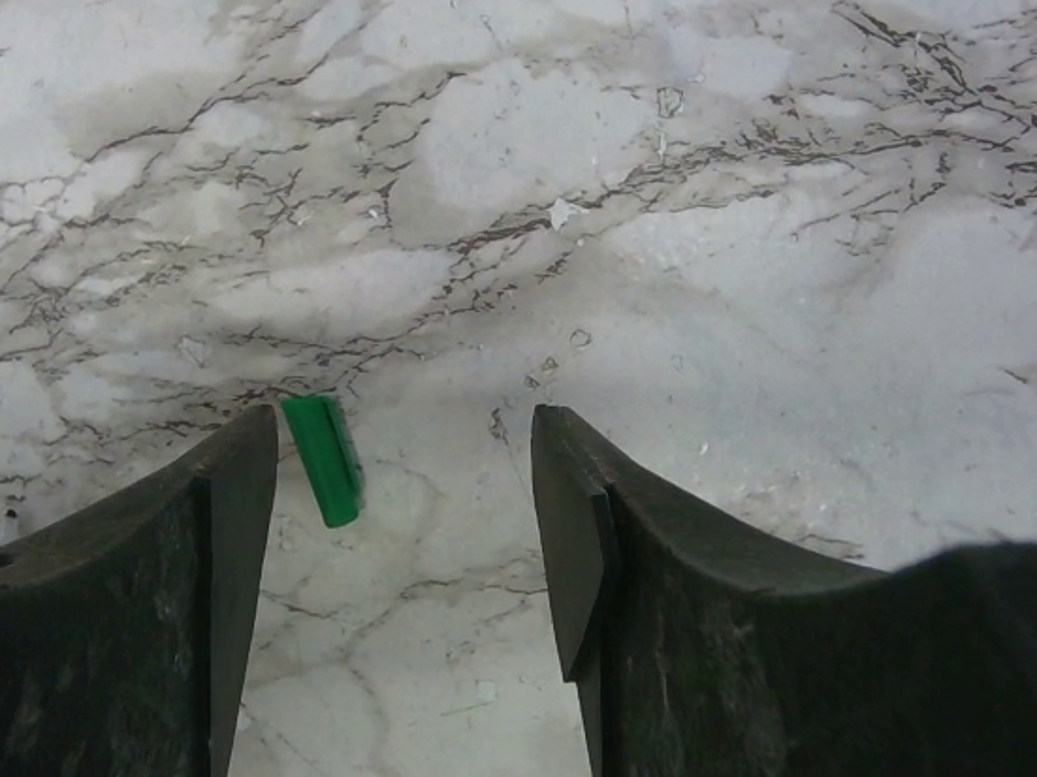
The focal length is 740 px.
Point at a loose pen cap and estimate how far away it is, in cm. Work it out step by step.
Pixel: (324, 459)
Edges: (306, 396), (352, 519)
Apparent size = sqrt((352 - 306)^2 + (519 - 396)^2) = 131 px
Real size: about 4.0 cm
Distance from the camera = focal length * real size / apparent size = 740 * 4.0 / 131 = 22.6 cm
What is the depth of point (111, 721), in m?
0.072
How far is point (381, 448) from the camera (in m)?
0.229
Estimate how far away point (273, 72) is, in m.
0.226
